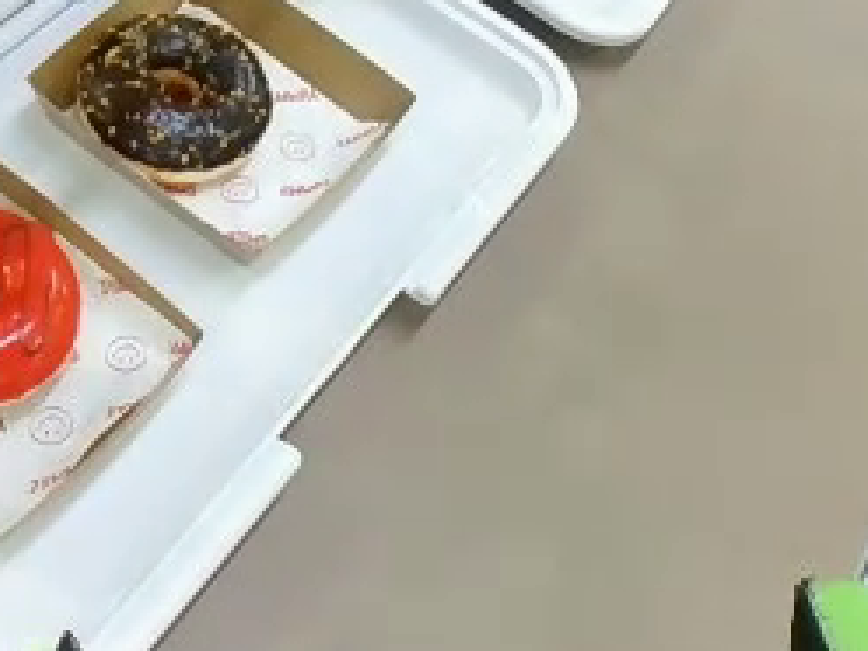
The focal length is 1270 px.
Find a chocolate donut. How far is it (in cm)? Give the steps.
Pixel: (173, 92)
Opposite edges: (97, 45), (256, 141)
Size in the image = √((256 - 97)² + (141 - 45)²) = 186 px
True size ≈ 9.1 cm
Depth = focal length × true size / size in the image = 1270 × 9.1 / 186 = 62.1 cm
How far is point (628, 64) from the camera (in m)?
0.715
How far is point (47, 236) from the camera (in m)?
0.529
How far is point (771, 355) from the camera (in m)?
0.630
